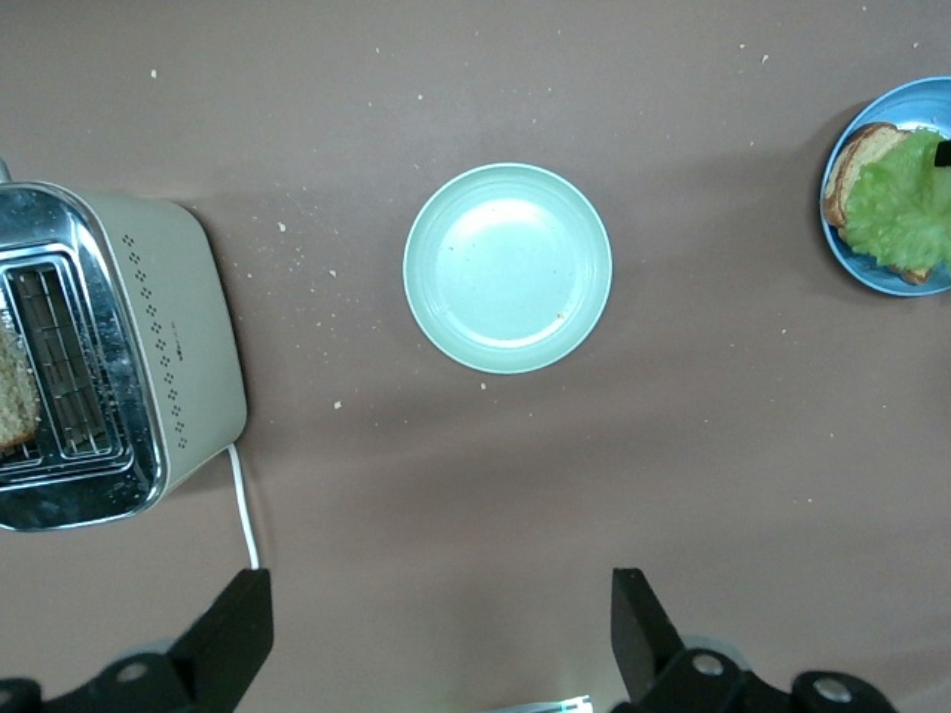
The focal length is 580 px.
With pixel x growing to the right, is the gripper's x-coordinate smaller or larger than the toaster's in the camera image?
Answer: Larger.
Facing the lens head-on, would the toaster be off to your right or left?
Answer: Right.
